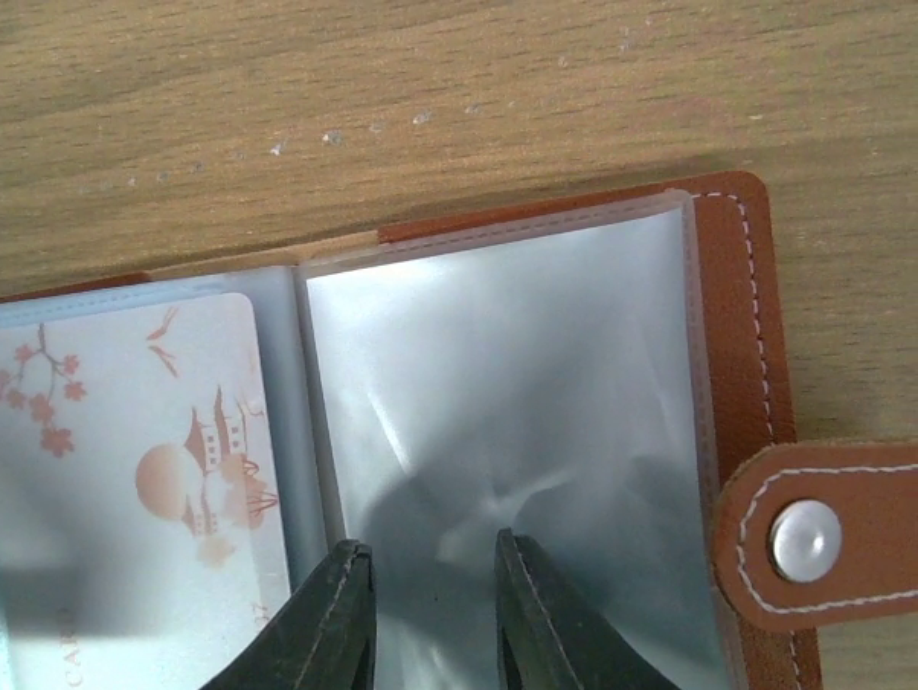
[INFO] sideways and up-down TCP shift to the card @ (119, 464): Left: 5.2 centimetres / up: 1.4 centimetres
